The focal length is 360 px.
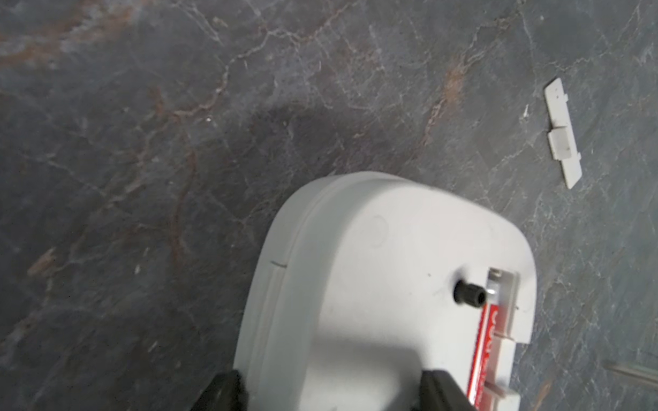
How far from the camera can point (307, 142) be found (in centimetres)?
11.8

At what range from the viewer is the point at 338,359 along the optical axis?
89 millimetres

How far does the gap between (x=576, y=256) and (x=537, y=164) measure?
2.64 inches

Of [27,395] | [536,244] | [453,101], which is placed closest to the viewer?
[27,395]

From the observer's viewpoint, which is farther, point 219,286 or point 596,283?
point 596,283

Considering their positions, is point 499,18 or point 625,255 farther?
point 625,255

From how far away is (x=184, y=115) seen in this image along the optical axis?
0.322ft

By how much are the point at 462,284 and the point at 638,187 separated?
23.6cm

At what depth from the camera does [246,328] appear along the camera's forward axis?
106mm

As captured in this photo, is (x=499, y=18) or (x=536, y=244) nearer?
(x=499, y=18)

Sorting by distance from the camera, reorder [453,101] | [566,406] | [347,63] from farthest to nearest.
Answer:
[566,406]
[453,101]
[347,63]

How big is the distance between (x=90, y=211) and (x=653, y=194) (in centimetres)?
35.5

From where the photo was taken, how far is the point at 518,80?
17.7cm

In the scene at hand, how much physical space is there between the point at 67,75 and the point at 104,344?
0.207ft

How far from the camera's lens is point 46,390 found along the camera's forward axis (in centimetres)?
8.6

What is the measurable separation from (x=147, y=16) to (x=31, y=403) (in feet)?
0.305

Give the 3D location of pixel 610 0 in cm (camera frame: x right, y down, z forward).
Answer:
(17.5, -12.0, 22.2)

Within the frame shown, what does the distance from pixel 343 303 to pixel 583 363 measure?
0.714 feet

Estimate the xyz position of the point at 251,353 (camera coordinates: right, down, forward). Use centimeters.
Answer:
(-2.2, 3.8, 10.1)

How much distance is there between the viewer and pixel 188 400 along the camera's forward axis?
0.341 feet

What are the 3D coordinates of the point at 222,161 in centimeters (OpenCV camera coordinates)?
(-3.1, -1.2, 10.4)

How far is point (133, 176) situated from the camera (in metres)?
0.093

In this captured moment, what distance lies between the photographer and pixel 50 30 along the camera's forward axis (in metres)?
0.081
